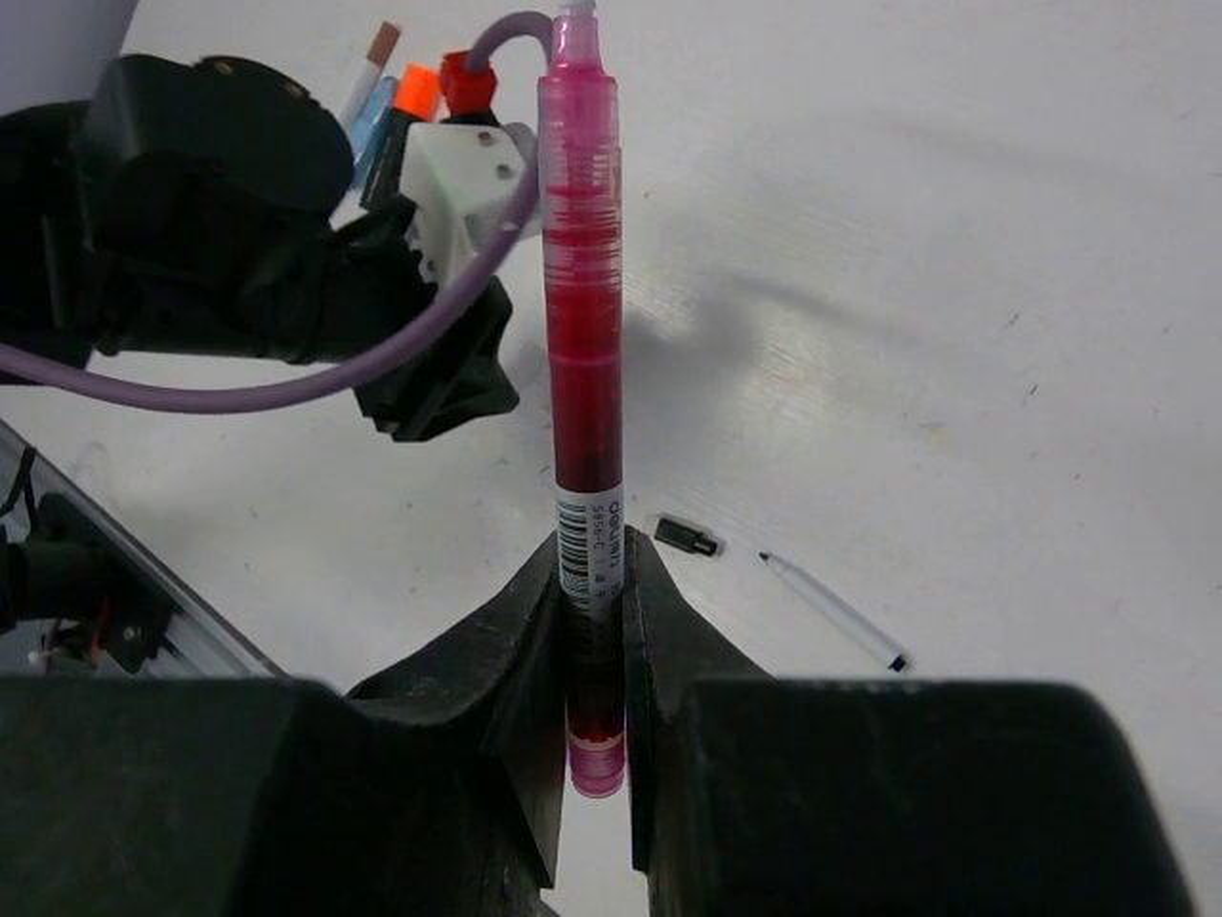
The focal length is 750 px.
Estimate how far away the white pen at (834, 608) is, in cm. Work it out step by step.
Actual span ~ 8.8 cm
Opposite edges: (766, 552), (906, 667)
Apparent span = sqrt((906 - 766)**2 + (667 - 552)**2) = 181 px
Distance from the camera = focal length * actual span / apparent span = 750 * 8.8 / 181 = 36.5 cm
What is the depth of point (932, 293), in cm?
37.6
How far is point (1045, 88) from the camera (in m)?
0.362
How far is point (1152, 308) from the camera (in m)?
0.336
